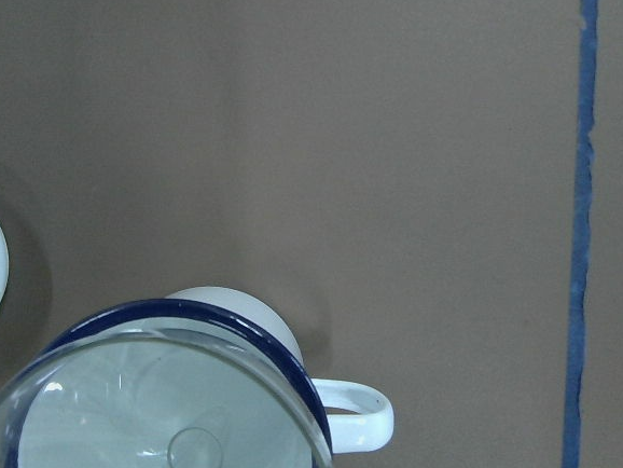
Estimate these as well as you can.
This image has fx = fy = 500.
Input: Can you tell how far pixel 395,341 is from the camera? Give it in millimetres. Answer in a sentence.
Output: Pixel 395,341 has a depth from the camera of 265 millimetres.
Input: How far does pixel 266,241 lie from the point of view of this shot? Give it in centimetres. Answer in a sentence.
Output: The distance from the camera to pixel 266,241 is 26.2 centimetres.
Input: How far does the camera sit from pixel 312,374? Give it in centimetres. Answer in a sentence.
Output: In camera coordinates, pixel 312,374 has a depth of 26.3 centimetres.
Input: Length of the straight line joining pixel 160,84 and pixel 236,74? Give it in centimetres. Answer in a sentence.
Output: The distance from pixel 160,84 to pixel 236,74 is 4.0 centimetres.
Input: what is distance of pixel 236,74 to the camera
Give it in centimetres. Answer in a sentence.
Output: The depth of pixel 236,74 is 26.0 centimetres.
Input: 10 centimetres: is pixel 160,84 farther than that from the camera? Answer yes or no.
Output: Yes.
